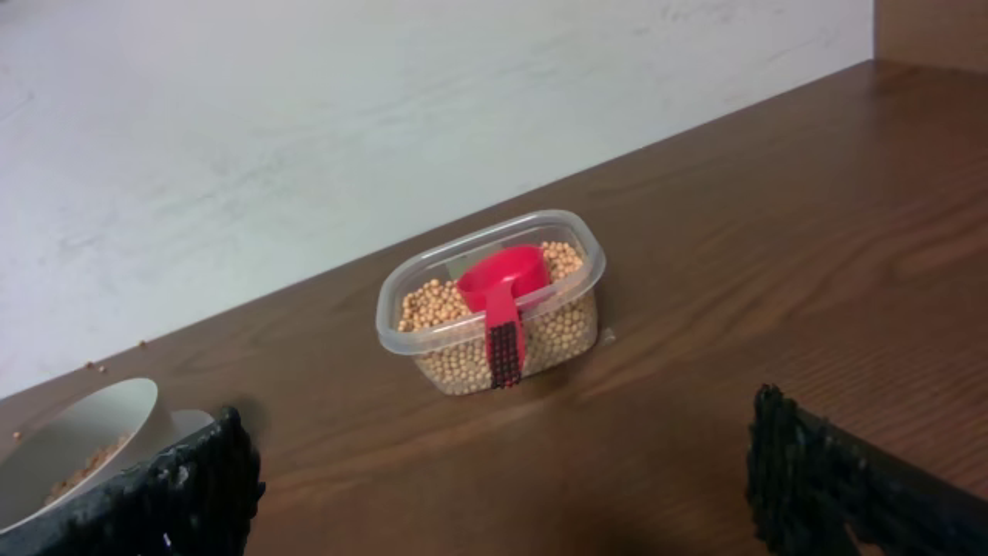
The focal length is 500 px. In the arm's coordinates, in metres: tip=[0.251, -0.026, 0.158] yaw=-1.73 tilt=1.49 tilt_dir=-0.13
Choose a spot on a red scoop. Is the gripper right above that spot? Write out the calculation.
Red scoop: pixel (510, 275)
Going straight down, the gripper lands: below the picture
Gap right in the picture ~ -0.017 m
Gap up in the picture ~ 0.231 m
Picture right, in the arm's axes = (cos(yaw), sin(yaw)) = (cos(-1.73), sin(-1.73)) = (-0.159, -0.987)
Picture up, in the arm's axes = (-sin(yaw), cos(yaw)) = (0.987, -0.159)
Move = gap right * picture right + gap up * picture up = -0.017 * (-0.159, -0.987) + 0.231 * (0.987, -0.159) = (0.231, -0.020) m
Target = tip + move = (0.251, -0.026) + (0.231, -0.020) = (0.482, -0.046) m
Distance to move = sqrt(0.231**2 + (-0.020)**2) = 0.232 m
Lined up (within 0.02 m)? 0.232 >= 0.02, so no
